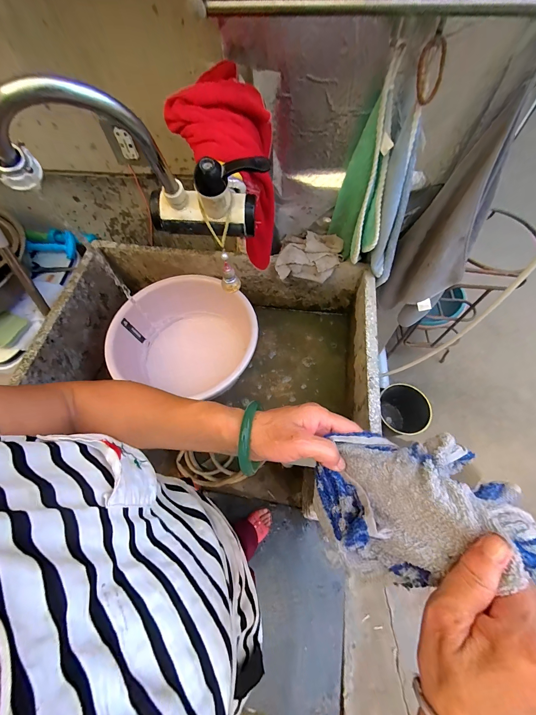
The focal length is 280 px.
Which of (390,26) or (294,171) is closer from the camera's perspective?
(390,26)

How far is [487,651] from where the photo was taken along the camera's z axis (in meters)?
0.155

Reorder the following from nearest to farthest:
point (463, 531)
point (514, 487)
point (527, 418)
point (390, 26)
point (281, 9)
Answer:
point (463, 531) < point (514, 487) < point (281, 9) < point (390, 26) < point (527, 418)

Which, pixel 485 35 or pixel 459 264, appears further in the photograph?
pixel 459 264

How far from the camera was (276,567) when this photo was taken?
1132mm

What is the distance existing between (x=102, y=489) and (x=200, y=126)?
451 millimetres

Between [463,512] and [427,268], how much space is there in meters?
0.572

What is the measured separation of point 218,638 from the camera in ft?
0.748

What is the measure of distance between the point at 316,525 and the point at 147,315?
1053mm

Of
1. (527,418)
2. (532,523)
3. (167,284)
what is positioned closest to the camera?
(532,523)

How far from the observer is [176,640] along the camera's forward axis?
0.669 feet

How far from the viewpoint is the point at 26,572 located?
16.1cm

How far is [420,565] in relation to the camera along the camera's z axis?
0.203m

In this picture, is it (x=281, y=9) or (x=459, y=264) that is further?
(x=459, y=264)

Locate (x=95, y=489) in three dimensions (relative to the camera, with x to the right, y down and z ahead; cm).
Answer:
(-14.4, 11.0, 23.4)

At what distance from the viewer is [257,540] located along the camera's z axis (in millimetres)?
1106

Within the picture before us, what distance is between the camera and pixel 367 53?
42.9cm

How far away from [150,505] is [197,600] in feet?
0.324

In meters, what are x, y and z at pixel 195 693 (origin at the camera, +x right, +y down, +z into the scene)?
(-0.050, 0.230, 0.192)

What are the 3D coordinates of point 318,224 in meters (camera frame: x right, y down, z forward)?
(0.121, -0.322, 0.676)

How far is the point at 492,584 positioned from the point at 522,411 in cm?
164.0

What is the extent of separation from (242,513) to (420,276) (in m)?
1.124

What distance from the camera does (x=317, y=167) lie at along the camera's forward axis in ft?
1.909
